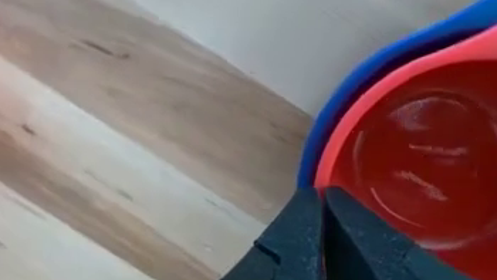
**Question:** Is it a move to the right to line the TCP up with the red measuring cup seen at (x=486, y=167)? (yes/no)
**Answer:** Yes

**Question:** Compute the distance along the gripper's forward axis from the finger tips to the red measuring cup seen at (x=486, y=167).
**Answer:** Roughly 0.042 m

